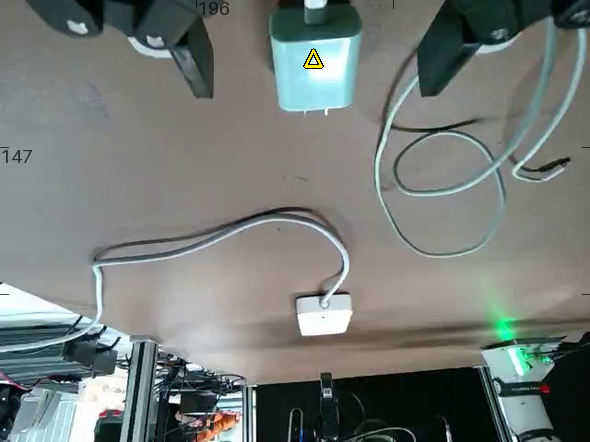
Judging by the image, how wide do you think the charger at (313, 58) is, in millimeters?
40 millimetres
